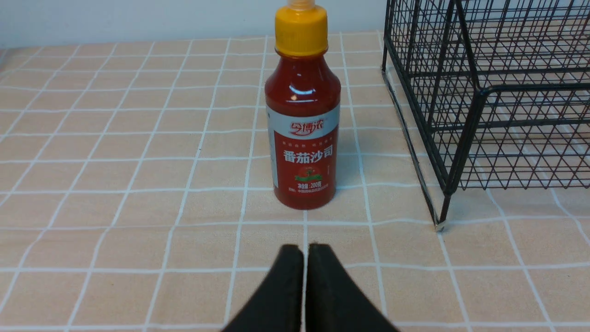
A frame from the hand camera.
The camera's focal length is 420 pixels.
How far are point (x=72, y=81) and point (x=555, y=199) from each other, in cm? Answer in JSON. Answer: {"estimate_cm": 49.4}
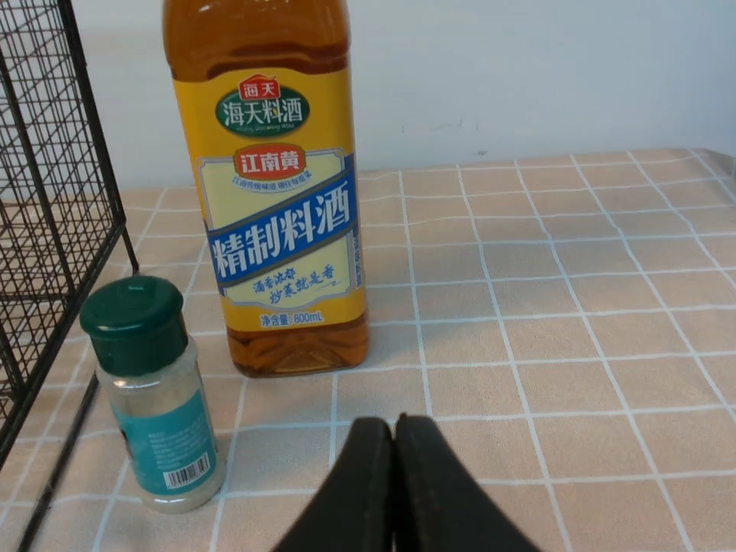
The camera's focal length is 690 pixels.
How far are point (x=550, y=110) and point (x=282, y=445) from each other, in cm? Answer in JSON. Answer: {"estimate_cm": 37.6}
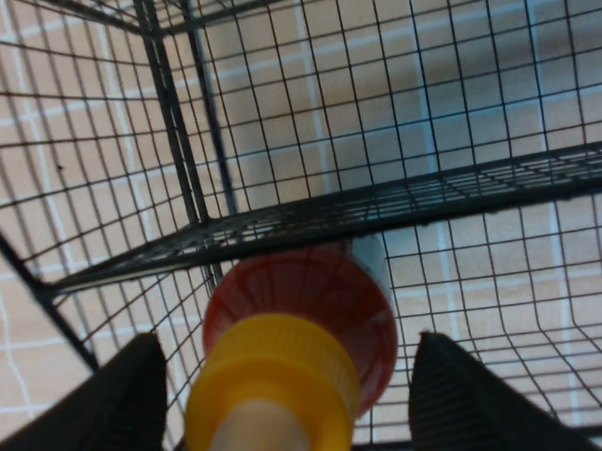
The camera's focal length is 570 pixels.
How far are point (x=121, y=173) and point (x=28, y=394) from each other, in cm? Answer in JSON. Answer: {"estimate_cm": 14.1}
